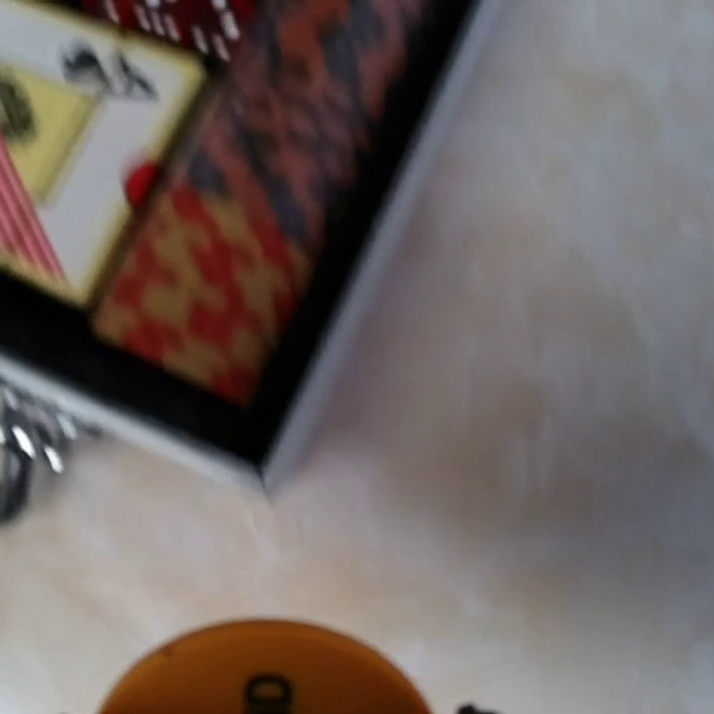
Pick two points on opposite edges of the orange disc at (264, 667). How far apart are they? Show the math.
Actual span ~ 3.4 cm
Opposite edges: (134, 667), (394, 667)
Apparent span = 394 - 134 = 260 px
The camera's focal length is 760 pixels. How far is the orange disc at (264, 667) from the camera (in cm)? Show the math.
Depth = focal length * actual span / apparent span = 760 * 3.4 / 260 = 9.9 cm
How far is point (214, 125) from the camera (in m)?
0.16
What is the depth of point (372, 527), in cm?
18.6
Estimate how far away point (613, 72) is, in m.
0.20
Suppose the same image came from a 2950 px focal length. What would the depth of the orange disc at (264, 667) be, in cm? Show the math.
Depth = focal length * actual span / apparent span = 2950 * 3.4 / 260 = 38.6 cm
